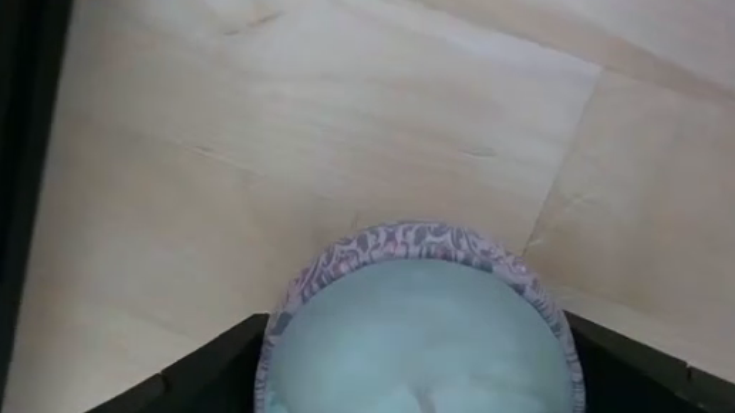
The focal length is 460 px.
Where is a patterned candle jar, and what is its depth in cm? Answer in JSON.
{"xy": [420, 396], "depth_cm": 8.4}
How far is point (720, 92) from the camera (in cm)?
10.0
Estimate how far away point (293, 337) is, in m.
0.08
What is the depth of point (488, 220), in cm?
11.4
